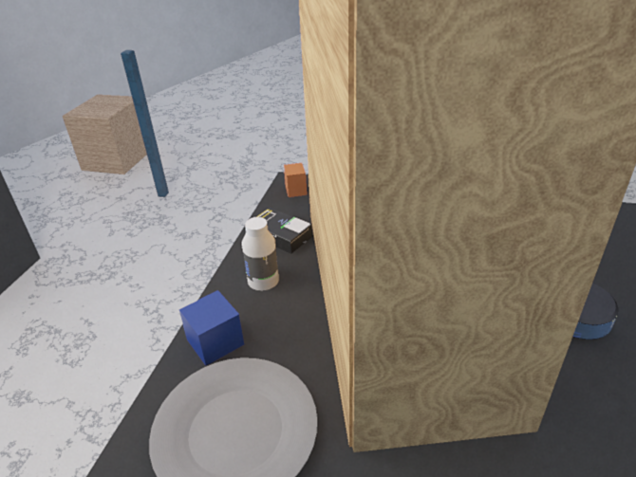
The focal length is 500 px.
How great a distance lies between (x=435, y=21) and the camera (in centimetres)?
28.1

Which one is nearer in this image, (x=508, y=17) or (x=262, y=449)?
(x=508, y=17)

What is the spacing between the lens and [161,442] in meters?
0.539

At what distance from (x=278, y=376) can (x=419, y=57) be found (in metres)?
0.427

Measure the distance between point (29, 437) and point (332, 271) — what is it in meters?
1.184

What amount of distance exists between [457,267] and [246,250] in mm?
377

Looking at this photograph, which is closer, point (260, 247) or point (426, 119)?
point (426, 119)

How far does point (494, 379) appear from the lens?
1.596ft

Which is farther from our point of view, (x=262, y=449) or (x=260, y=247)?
(x=260, y=247)

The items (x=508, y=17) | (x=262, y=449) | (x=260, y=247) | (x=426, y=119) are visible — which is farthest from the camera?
(x=260, y=247)

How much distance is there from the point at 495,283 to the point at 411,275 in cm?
7.3

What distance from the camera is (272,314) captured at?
0.704 metres

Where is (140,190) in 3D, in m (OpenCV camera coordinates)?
(-0.832, -0.226, 2.311)

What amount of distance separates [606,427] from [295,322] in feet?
1.245

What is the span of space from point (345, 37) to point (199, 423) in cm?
45.0

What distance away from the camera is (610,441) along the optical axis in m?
0.538

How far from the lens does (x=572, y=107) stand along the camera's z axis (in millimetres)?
323

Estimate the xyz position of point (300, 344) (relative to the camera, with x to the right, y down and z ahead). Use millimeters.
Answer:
(-23, 139, 658)

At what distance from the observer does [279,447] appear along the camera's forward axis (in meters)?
0.538

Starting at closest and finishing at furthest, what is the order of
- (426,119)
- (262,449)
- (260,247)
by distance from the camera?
1. (426,119)
2. (262,449)
3. (260,247)

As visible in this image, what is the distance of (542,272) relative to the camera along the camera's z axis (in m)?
0.408

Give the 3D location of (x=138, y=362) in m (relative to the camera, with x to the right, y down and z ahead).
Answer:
(-0.537, 0.371, 1.491)

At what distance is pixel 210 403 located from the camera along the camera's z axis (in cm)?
58.6
